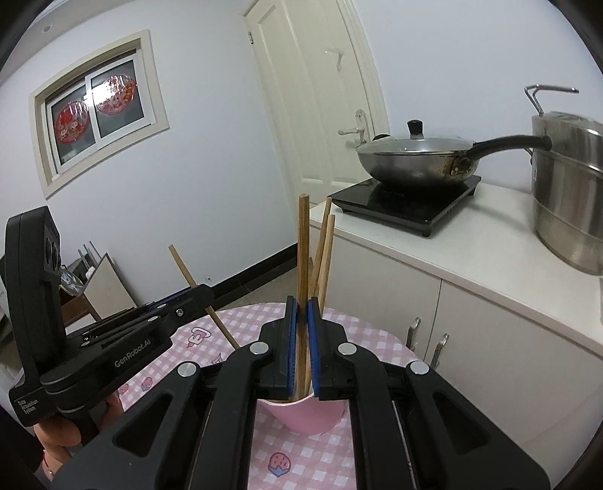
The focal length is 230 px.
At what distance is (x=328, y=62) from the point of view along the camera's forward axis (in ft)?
2.624

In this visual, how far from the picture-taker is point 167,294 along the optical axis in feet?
4.839

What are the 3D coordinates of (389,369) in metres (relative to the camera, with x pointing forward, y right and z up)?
(0.071, 0.032, -0.044)

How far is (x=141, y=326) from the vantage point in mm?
94

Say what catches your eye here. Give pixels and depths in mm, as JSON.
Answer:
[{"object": "wok", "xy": [415, 158], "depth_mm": 376}, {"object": "black cooktop", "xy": [407, 204], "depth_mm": 421}]

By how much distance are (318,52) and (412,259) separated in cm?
103.0

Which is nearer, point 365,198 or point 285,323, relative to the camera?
point 285,323

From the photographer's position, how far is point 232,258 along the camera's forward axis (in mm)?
1672

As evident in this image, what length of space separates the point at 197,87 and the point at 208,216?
2.969 ft

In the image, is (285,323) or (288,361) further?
(285,323)

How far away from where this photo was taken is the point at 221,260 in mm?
1628

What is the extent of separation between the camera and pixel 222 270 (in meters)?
1.657

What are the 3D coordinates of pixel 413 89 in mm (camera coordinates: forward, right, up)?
(583, 380, 525)

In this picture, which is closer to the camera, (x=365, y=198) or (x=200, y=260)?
(x=365, y=198)

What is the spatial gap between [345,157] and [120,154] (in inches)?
53.18

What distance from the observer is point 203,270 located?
1578 millimetres

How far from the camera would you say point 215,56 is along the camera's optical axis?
112.7 cm

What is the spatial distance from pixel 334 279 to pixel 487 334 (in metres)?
0.400
